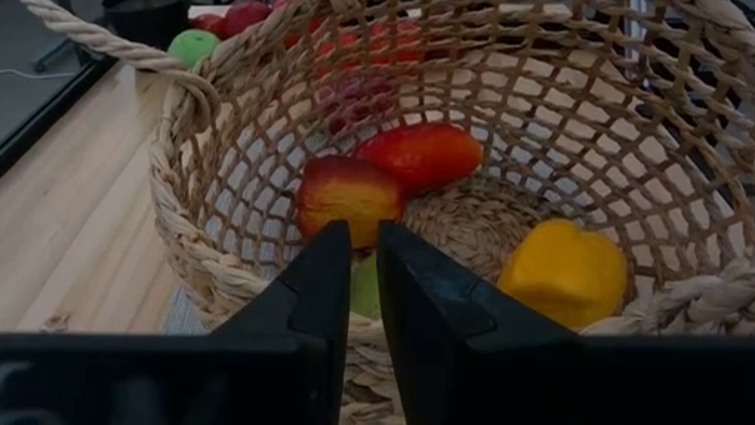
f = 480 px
the red-and-yellow fruit at (x=350, y=193) from gripper fingertips (cm): 19.1
